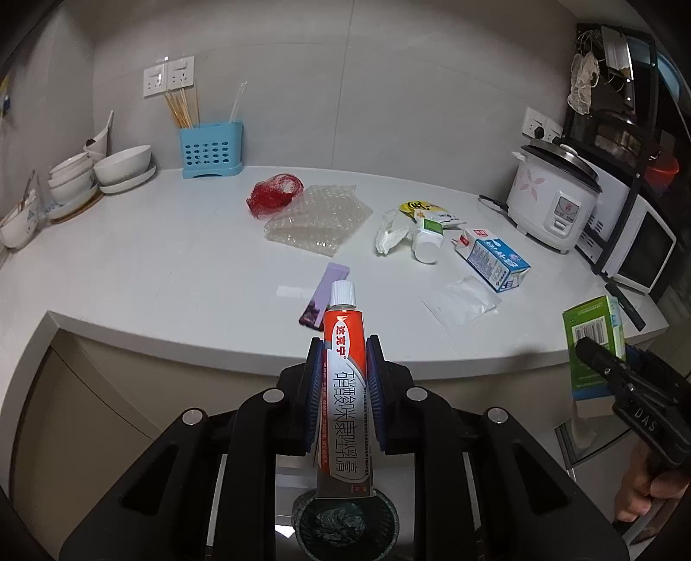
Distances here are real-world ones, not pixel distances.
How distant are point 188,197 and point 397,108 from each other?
0.517m

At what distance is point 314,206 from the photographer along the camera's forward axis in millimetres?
397

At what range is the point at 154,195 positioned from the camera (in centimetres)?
46.5

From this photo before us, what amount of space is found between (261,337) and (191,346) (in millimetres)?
71

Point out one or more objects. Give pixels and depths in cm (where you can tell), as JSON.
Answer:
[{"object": "white counter", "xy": [151, 267], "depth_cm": 28.9}, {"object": "purple wrapper", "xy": [323, 293]}, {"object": "rice cooker", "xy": [555, 200], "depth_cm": 42.2}, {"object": "red net", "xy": [274, 194]}, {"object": "microwave", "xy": [635, 246]}, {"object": "dark mesh trash bin", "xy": [346, 524]}]

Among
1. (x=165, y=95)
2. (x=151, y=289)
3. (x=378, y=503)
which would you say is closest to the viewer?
(x=151, y=289)

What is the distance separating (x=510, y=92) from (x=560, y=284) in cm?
52.5

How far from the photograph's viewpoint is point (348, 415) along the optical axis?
10.0 centimetres

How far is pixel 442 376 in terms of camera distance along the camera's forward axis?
10.35 inches

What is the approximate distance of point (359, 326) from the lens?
0.121 m

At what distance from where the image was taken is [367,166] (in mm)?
640

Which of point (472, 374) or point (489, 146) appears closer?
point (472, 374)

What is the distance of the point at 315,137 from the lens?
585 mm

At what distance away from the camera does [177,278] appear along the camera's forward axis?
28.1 centimetres

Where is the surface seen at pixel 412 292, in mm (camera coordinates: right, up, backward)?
(83, -10, -313)

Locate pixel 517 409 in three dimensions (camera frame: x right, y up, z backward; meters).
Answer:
(0.380, -0.273, -0.442)

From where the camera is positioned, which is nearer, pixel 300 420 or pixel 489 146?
pixel 300 420

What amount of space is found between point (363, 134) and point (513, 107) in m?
0.441
